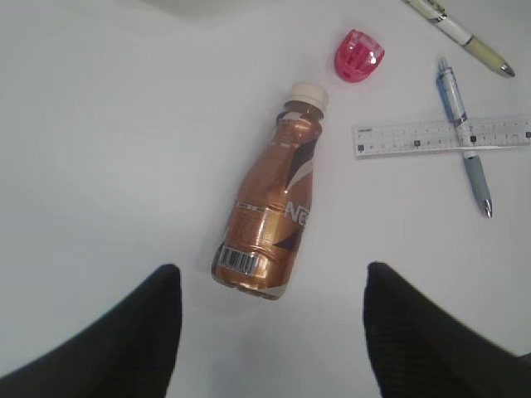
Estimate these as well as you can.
Where along the depth axis is the pink pencil sharpener at (358, 55), counting from the camera (inches)? No need to be exact. Answer: 14 inches
